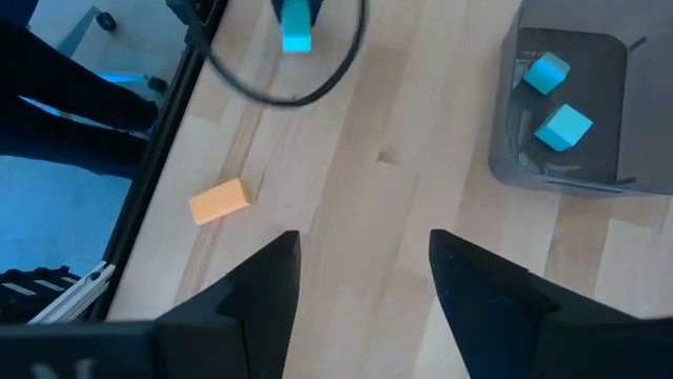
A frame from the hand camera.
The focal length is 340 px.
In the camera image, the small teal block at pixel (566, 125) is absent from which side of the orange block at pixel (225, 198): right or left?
left

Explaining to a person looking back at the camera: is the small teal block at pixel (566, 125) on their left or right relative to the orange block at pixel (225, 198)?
left

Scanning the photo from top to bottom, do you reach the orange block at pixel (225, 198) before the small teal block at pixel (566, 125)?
no

